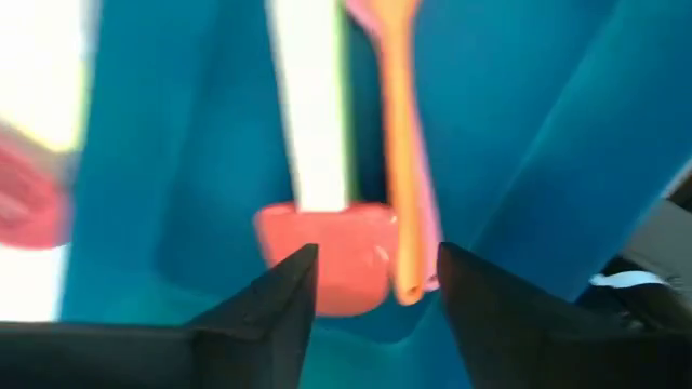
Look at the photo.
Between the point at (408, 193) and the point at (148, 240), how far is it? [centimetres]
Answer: That's roughly 13 centimetres.
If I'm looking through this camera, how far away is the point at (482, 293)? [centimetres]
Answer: Close to 8 centimetres.
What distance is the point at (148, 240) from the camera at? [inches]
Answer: It's roughly 7 inches from the lens.
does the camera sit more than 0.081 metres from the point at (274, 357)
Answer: No
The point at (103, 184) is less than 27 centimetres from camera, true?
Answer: Yes
